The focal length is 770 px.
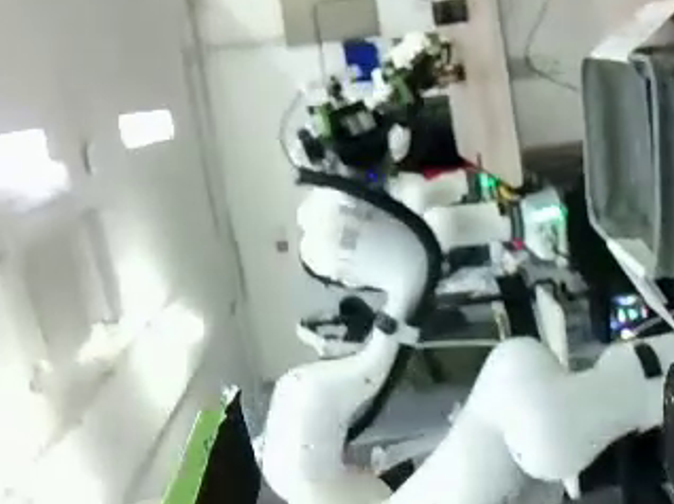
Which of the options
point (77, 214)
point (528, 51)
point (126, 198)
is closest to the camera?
point (528, 51)

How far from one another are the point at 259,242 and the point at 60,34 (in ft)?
9.451

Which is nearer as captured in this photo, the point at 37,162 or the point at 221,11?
the point at 37,162

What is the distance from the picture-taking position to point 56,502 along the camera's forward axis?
2601mm

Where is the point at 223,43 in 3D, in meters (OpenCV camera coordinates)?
(-0.916, -1.633, 5.913)

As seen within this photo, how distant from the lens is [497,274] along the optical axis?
2.273 metres

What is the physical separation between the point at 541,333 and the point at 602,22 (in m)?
1.211

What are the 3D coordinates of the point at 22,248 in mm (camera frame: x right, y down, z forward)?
(-1219, -4, 2823)

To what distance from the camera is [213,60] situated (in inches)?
233.61

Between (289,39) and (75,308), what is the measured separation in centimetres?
337.3

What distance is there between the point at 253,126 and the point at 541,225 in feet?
14.051

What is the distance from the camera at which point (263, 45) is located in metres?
5.897

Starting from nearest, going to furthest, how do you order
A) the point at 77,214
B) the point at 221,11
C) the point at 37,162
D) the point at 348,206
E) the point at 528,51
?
the point at 348,206 < the point at 528,51 < the point at 37,162 < the point at 77,214 < the point at 221,11

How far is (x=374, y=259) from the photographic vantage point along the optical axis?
1030 millimetres

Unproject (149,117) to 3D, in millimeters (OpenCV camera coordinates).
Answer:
(-1192, -834, 4728)

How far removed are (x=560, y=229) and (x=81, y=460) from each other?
6.771ft

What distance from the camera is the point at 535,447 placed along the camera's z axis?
87.9 centimetres

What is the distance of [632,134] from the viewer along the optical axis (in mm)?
902

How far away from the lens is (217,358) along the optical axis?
17.026ft

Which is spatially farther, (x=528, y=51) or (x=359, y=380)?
(x=528, y=51)

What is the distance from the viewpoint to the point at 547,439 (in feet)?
2.852

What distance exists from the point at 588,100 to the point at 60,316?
8.526ft

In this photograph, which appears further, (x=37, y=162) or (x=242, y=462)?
(x=37, y=162)
